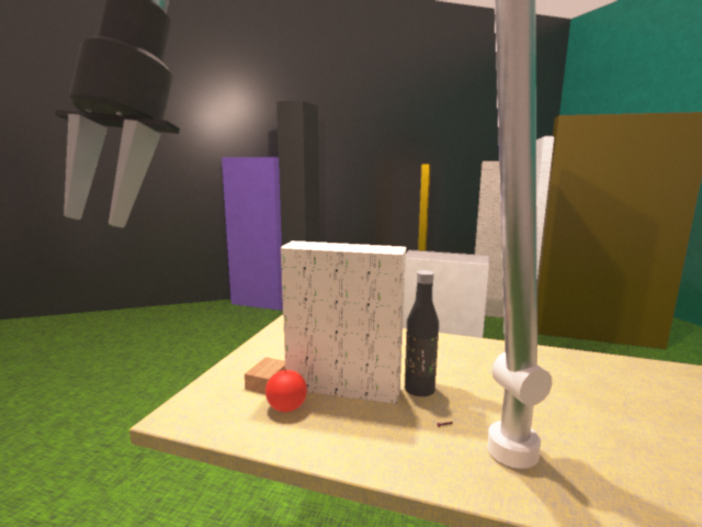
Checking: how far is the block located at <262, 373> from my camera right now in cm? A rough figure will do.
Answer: Depth: 79 cm.
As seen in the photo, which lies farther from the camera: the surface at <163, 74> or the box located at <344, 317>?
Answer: The box located at <344, 317> is the more distant one.
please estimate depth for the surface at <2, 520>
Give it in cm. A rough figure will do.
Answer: I'd estimate 139 cm.
